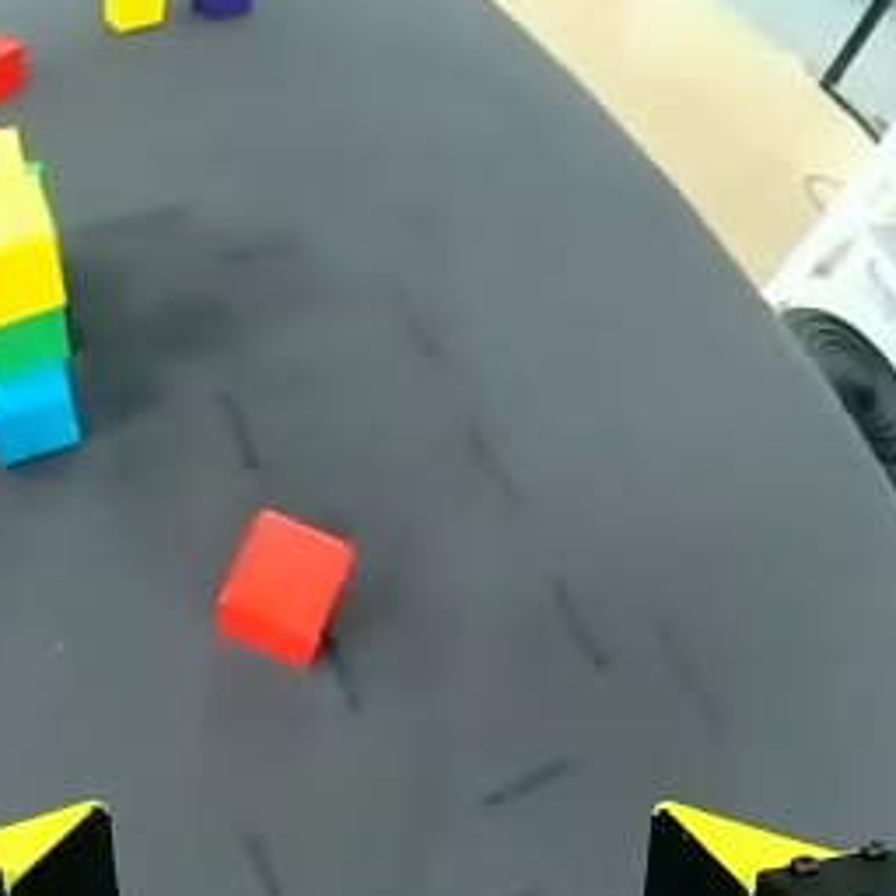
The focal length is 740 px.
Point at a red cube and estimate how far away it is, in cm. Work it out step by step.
Location: (288, 579)
Opposite edges: (234, 569), (334, 609)
Apparent size = sqrt((334 - 234)^2 + (609 - 569)^2) = 108 px
Real size ≈ 3.0 cm
Depth = focal length * real size / apparent size = 740 * 3.0 / 108 = 20.6 cm
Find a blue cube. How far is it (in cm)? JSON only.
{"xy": [29, 414], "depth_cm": 21.2}
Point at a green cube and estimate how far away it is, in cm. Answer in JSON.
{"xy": [29, 344], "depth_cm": 19.3}
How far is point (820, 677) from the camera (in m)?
0.27
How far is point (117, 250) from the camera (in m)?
0.28
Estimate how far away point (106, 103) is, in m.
0.32
